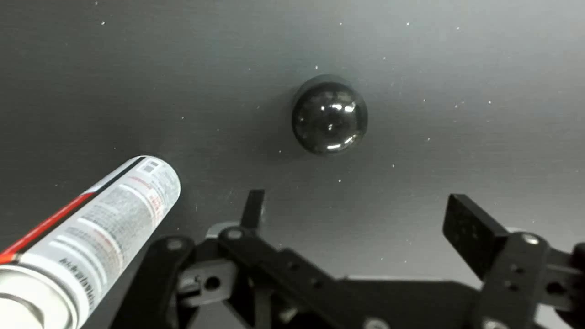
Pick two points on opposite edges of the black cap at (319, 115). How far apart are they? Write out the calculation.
Physical size ≈ 5.1 cm
Edges: (291, 115), (367, 115)
Size in pixels = 367 - 291 = 76 px
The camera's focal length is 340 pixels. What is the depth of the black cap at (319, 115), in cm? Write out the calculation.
Depth = focal length × physical size / size in pixels = 340 × 5.1 / 76 = 22.8 cm
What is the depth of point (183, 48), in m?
0.25
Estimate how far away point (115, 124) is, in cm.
27.3
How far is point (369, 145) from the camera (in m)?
0.28
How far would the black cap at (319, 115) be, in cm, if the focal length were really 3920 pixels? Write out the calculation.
Depth = focal length × physical size / size in pixels = 3920 × 5.1 / 76 = 263.1 cm
